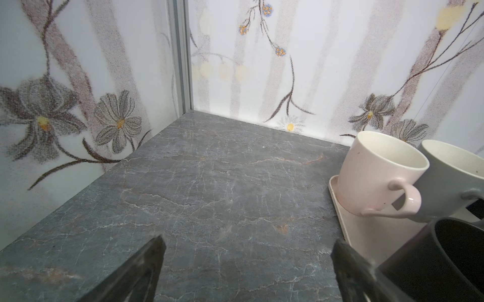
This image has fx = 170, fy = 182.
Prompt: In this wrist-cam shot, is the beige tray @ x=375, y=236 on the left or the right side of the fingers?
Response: right

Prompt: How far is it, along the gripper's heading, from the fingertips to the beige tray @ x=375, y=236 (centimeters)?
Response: 9 cm

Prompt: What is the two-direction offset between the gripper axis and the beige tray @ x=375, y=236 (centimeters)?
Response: right 17 cm / down 11 cm

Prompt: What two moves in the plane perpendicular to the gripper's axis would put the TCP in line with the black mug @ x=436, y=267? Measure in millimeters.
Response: right 142 mm / down 43 mm

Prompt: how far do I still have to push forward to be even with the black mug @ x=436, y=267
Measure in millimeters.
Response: 12 mm

